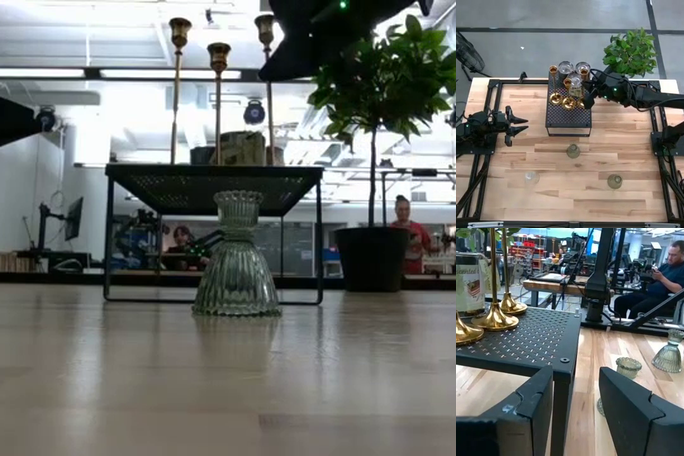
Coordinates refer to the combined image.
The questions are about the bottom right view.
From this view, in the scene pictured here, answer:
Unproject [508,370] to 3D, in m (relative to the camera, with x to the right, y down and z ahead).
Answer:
(-0.066, 0.030, 0.214)

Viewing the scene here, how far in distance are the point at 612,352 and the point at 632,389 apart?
0.589 m

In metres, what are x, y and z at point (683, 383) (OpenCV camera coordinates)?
(0.288, 0.105, 0.536)

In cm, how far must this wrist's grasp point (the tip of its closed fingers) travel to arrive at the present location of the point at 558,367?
10.7

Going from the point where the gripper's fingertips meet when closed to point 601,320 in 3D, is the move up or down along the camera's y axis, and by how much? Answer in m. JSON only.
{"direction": "up", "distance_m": 0.104}

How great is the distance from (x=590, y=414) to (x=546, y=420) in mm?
327

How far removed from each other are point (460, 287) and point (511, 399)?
290 millimetres

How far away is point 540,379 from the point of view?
0.087 meters

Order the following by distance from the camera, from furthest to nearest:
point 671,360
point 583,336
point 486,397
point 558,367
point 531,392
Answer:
point 583,336, point 671,360, point 486,397, point 558,367, point 531,392

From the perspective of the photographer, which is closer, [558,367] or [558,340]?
[558,367]

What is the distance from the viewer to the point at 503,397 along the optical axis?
407mm

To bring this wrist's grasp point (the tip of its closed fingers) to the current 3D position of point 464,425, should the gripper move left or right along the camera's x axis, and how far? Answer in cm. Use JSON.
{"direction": "left", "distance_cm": 2.2}

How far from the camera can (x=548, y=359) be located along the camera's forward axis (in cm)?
22.9

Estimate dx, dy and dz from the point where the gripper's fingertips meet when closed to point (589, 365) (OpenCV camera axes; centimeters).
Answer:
(4.8, 4.3, 45.3)

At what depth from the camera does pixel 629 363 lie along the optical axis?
1.202 ft

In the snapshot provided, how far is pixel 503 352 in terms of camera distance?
0.234m

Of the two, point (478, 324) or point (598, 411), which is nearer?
point (478, 324)

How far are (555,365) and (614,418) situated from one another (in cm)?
13.7

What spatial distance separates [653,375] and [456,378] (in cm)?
48.7

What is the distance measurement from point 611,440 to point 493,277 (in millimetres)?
315

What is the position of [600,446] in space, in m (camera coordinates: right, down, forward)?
(0.049, 0.167, 0.326)

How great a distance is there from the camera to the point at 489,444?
0.113 ft

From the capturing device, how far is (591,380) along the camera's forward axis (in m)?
0.496

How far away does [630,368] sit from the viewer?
1.160 feet

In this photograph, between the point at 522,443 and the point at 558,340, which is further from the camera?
the point at 558,340

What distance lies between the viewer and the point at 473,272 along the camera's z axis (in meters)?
0.303

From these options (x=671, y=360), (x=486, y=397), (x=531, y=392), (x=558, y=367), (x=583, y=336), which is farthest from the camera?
(x=583, y=336)
